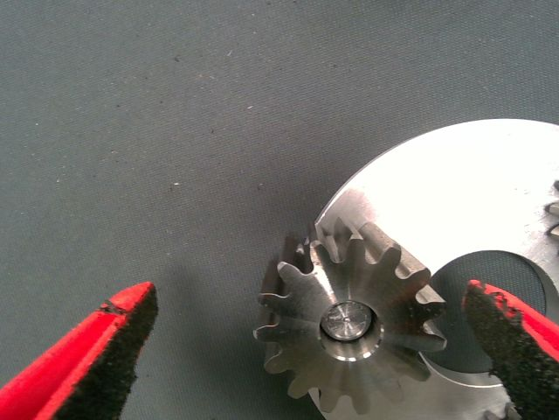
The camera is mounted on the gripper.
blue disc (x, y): blue disc not visible
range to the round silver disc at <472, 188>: 11.0cm
